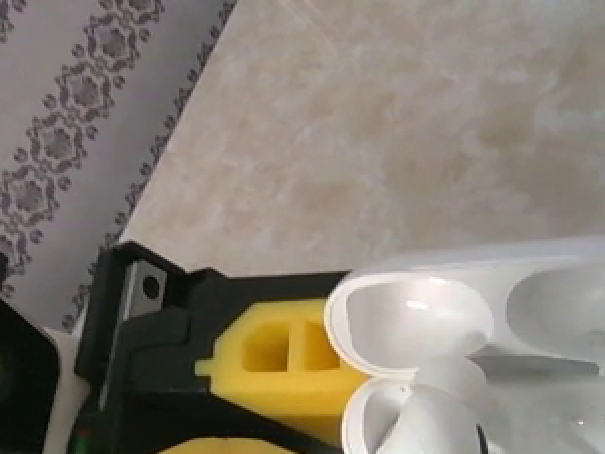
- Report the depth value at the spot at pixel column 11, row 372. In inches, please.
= 5.4
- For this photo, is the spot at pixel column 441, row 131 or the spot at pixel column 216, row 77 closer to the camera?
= spot at pixel column 441, row 131
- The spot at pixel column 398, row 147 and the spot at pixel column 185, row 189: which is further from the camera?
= spot at pixel column 185, row 189
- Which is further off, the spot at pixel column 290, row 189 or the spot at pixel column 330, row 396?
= spot at pixel column 290, row 189
